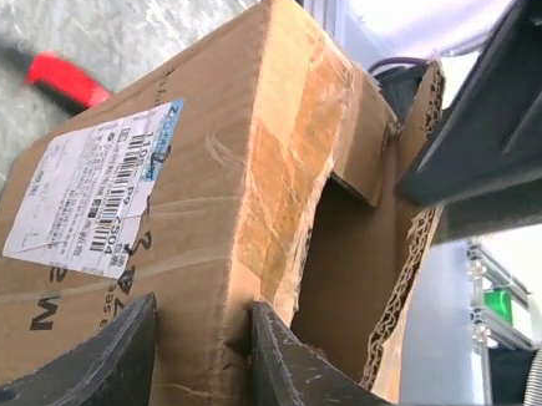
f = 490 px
[request] Would pulling the box at (182, 191) to the right bring it closer to the centre of the photo?
[reply] Yes
[request] If the box at (182, 191) were pushed directly toward the centre of the photo, which way would it move in the image, left or right?
[reply] Right
